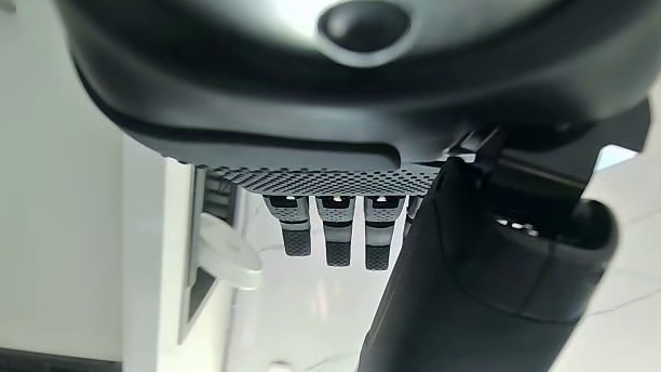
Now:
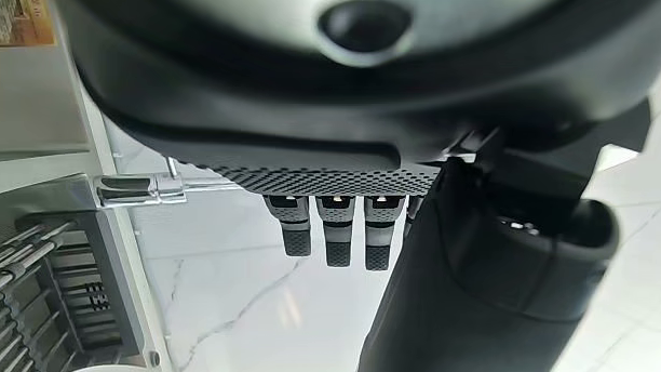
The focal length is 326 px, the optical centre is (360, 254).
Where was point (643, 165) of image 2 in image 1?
[639, 237]
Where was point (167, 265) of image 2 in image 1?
hidden
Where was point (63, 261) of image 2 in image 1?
hidden
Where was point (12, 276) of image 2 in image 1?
hidden
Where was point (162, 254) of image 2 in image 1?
hidden
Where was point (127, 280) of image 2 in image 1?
hidden
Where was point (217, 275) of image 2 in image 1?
hidden
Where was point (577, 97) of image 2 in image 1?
on the gripper
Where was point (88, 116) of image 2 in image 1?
hidden
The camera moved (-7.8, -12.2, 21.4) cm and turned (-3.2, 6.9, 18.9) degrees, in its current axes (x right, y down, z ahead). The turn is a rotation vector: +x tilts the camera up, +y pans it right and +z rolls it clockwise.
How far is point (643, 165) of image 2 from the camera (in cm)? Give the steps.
In image 1: (639, 237)
Lens distortion: small
Without the rotation = (639, 237) rotated by (3.2, -6.9, -18.9) degrees = (559, 144)
Shift in x = 559 - 643 = -84 px
Pixels from centre = 559 - 360 = 199 px
Depth = (focal length * move right - pixels from centre * move ahead) / shift = (326 * (-7.8) - 199 * 21.4) / (-84) = (-2542.8 - 4258.6) / (-84) = -6801.4 / (-84) = 81.0 cm
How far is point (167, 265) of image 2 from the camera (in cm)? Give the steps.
In image 1: hidden, so can't triangulate
Estimated depth ~ 55.3 cm
